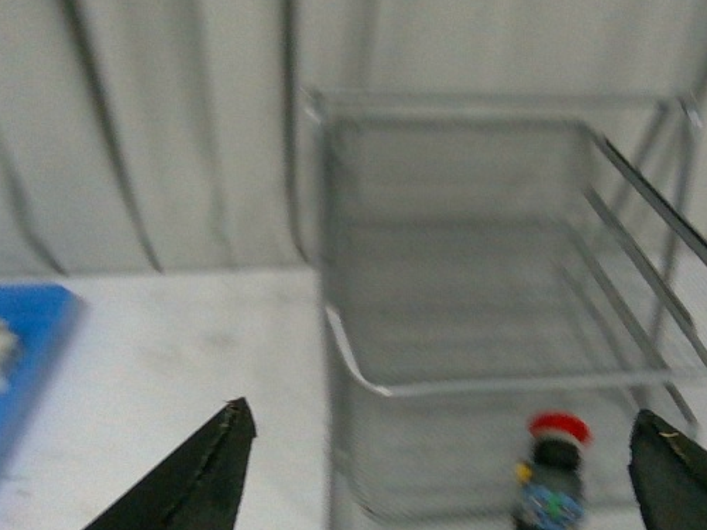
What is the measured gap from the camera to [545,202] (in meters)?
0.608

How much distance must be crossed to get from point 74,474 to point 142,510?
445 millimetres

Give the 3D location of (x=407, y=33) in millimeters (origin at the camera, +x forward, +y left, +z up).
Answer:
(502, -48, 204)

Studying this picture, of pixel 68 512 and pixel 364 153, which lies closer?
pixel 68 512

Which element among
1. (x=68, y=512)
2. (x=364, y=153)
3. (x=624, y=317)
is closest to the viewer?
(x=68, y=512)

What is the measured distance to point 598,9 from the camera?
49.4 cm

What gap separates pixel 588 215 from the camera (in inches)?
24.05

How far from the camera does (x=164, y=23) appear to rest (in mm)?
489

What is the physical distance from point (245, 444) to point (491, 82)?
19.77 inches

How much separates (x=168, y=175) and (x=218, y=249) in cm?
10.3

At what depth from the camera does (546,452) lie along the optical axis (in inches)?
13.02

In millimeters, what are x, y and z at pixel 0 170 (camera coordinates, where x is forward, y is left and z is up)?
(563, 342, 92)

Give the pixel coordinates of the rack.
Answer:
(494, 385)

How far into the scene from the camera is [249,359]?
55.1cm

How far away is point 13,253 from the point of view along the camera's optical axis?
0.630 meters

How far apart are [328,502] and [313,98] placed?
29.8cm

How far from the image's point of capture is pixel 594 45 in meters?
0.513

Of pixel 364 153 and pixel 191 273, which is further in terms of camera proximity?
pixel 191 273
